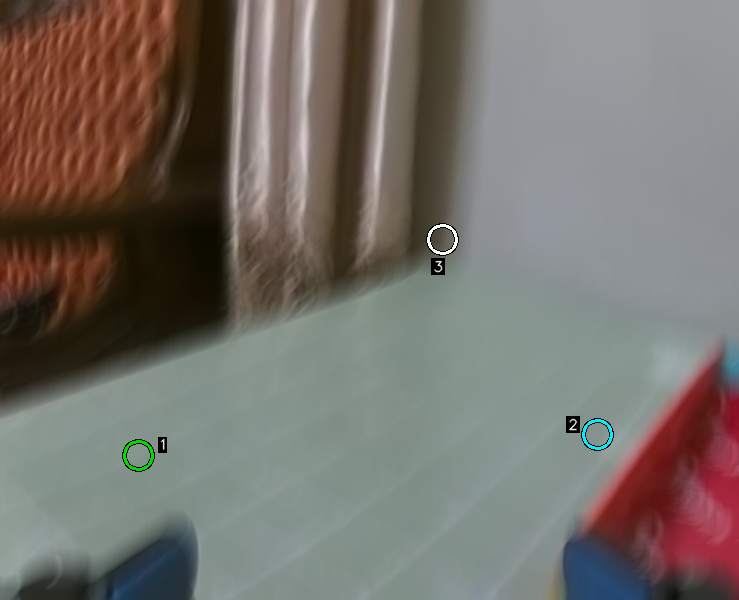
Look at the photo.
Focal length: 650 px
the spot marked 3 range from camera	28.6 inches
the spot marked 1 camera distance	11.7 inches
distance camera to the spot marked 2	13.5 inches
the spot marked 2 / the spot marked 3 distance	16.3 inches
